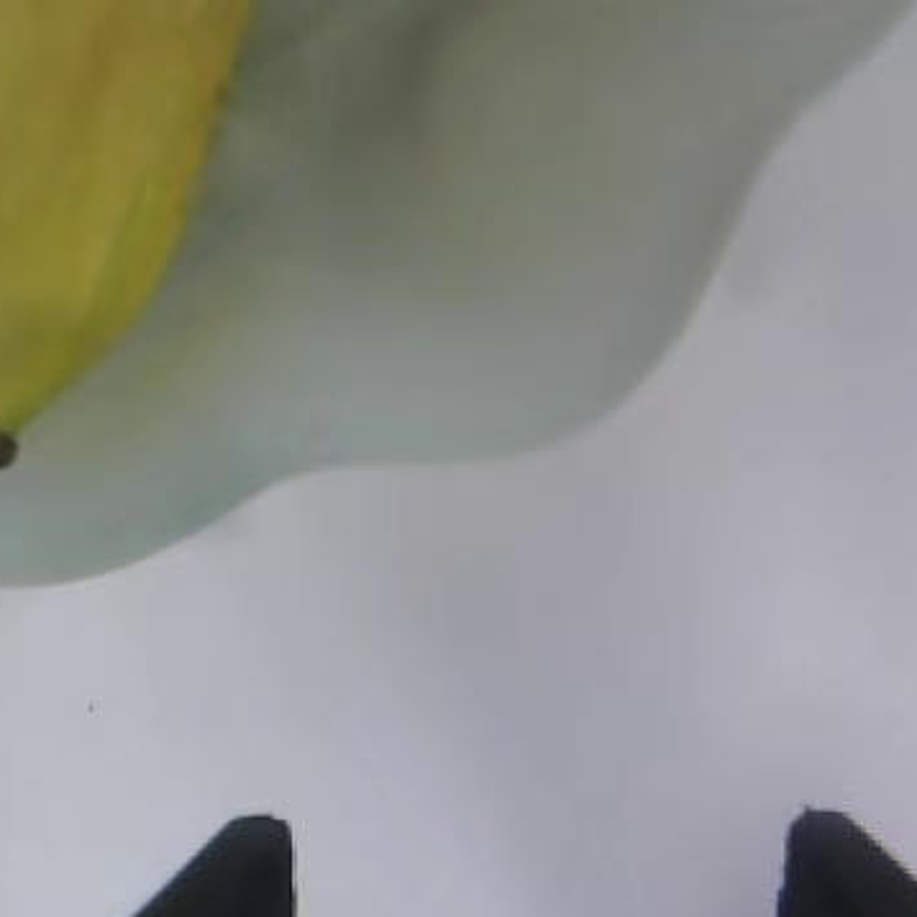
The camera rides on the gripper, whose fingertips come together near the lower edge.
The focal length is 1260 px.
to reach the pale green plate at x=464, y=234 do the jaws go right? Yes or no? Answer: No.
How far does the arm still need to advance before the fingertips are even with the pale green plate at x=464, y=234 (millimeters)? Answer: 107 millimeters.
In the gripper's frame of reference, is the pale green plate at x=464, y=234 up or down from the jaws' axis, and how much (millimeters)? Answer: 51 millimeters up.
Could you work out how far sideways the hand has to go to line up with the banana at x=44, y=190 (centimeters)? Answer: 5.6 centimeters to the left.
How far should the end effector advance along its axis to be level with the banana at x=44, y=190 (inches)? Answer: 1.9 inches.
